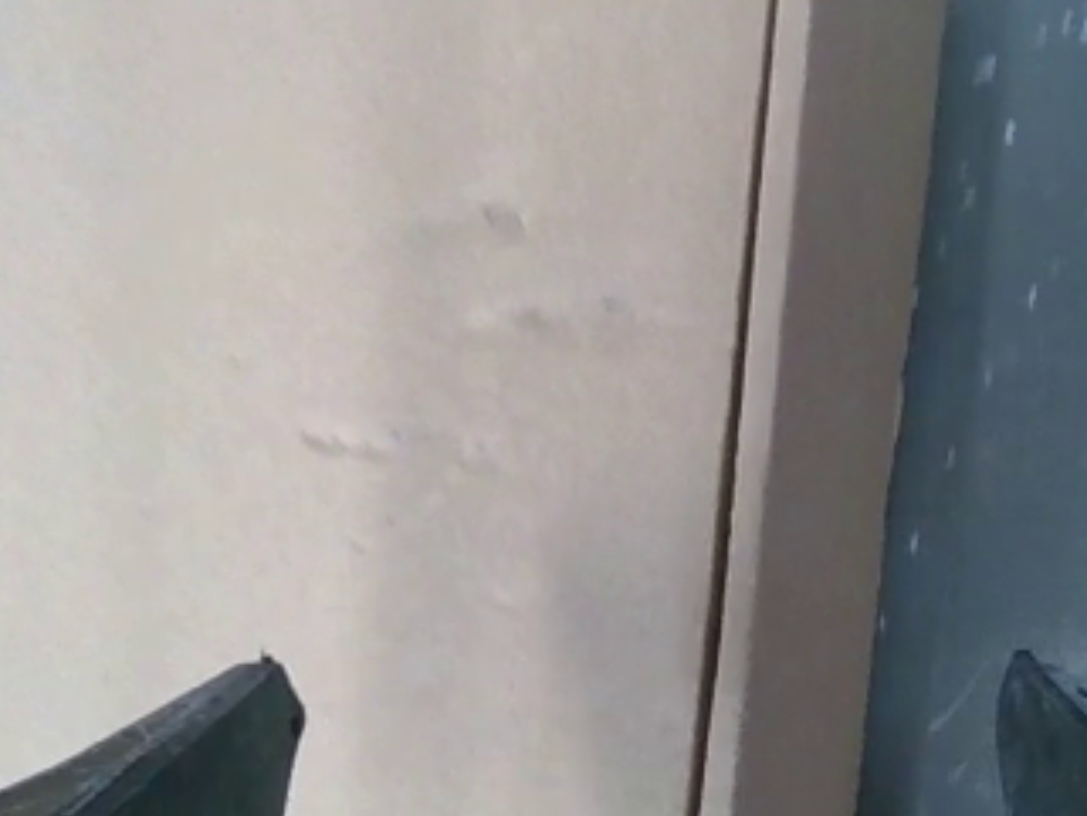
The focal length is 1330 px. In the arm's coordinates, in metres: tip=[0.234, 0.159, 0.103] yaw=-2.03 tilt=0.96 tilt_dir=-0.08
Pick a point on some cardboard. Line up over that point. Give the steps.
Cardboard: pixel (374, 275)
Spot straight below the gripper: (792, 650)
Gap right in the picture: about -0.062 m
Gap up in the picture: about 0.055 m
Picture right, in the arm's axes = (cos(yaw), sin(yaw)) = (cos(-2.03), sin(-2.03)) = (-0.443, -0.896)
Picture up, in the arm's axes = (-sin(yaw), cos(yaw)) = (0.896, -0.443)
Move = gap right * picture right + gap up * picture up = -0.062 * (-0.443, -0.896) + 0.055 * (0.896, -0.443) = (0.077, 0.031) m
Goal = tip + move = (0.234, 0.159) + (0.077, 0.031) = (0.311, 0.190) m
Distance to move = sqrt(0.077^2 + 0.031^2) = 0.083 m
Lined up before moving (within 0.02 m)? 0.083 >= 0.02, so no
